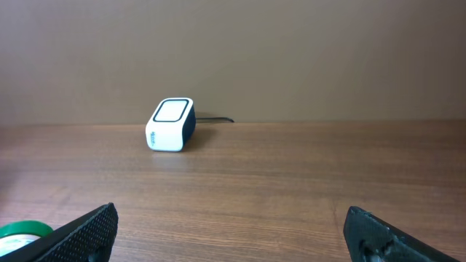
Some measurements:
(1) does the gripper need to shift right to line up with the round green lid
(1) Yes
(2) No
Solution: (2) No
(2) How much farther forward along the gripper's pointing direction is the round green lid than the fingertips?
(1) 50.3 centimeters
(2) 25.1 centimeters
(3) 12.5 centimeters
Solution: (3) 12.5 centimeters
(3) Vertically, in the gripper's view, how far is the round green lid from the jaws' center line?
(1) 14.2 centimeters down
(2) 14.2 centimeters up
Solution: (1) 14.2 centimeters down
